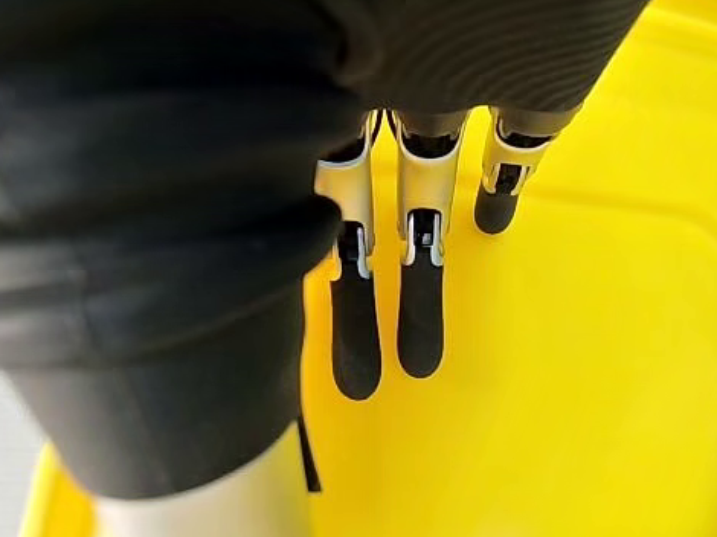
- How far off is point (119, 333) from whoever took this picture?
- approximately 5.0 centimeters
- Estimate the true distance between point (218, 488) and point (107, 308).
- approximately 3.2 centimeters
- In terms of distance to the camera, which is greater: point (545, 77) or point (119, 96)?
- point (545, 77)
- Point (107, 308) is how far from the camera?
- approximately 5.0 centimeters
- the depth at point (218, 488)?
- approximately 6.6 centimeters
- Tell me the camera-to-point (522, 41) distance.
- approximately 6.8 centimeters
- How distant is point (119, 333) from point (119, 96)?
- approximately 2.4 centimeters
